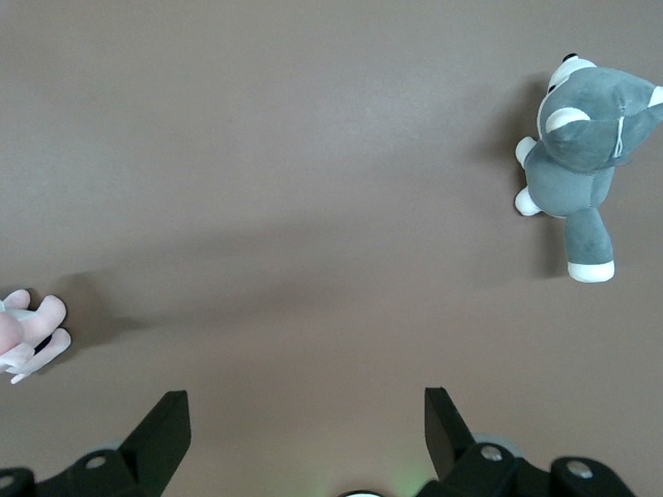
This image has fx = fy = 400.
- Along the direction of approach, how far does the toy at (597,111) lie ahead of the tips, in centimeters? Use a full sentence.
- Along the tool axis, the toy at (597,111) sits beyond the tool tip by 27 cm.
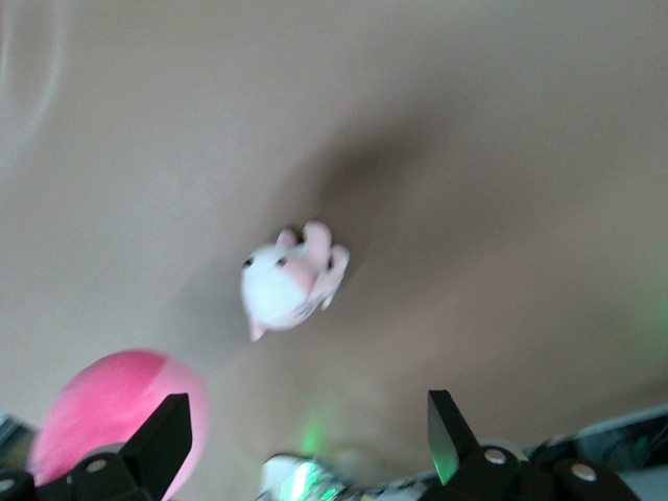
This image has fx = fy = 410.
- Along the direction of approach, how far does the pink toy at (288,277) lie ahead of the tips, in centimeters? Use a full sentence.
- Along the tool axis, the pink toy at (288,277) sits beyond the tool tip by 35 cm.
